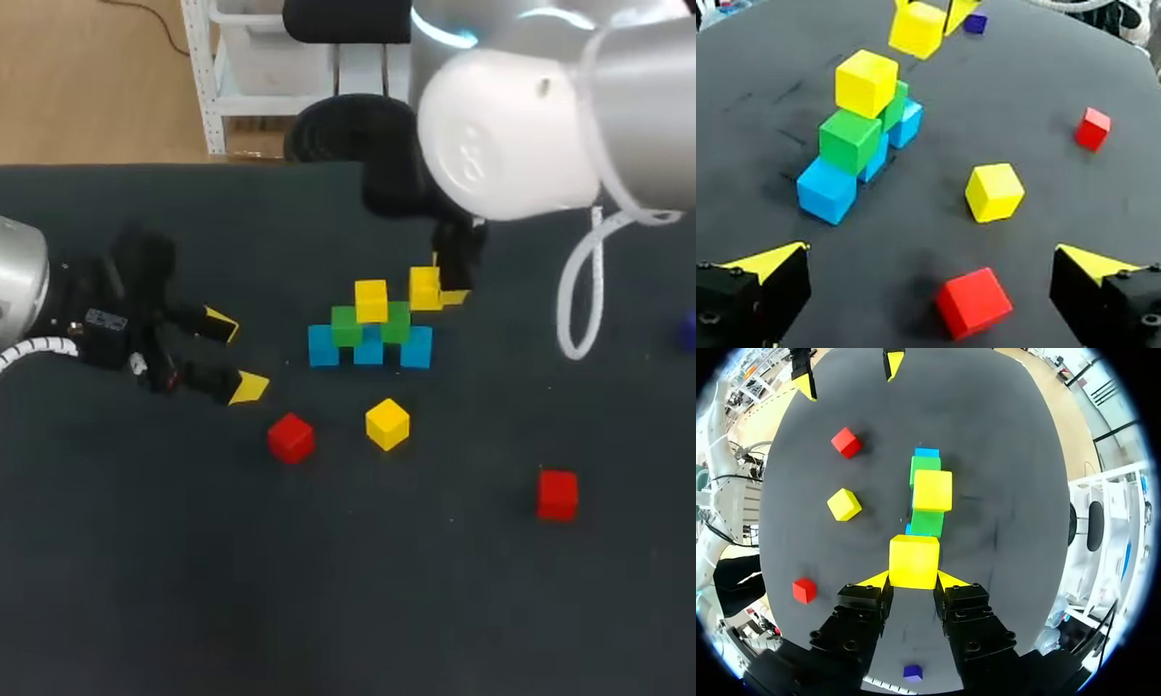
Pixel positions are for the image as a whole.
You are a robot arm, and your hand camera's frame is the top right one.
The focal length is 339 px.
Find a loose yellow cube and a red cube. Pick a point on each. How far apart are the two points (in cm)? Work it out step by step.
Loose yellow cube: pixel (993, 191), depth ≈ 23.2 cm
Red cube: pixel (974, 298), depth ≈ 16.8 cm
Gap across the image ≈ 5.3 cm
Depth gap = 23.2 − 16.8 = 6.4 cm
Distance = √(gap across the image² + depth gap²) = √(5.3² + 6.4²) = 8.3 cm
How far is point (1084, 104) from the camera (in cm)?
41.2
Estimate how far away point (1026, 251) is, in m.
0.231
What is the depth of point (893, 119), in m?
0.258
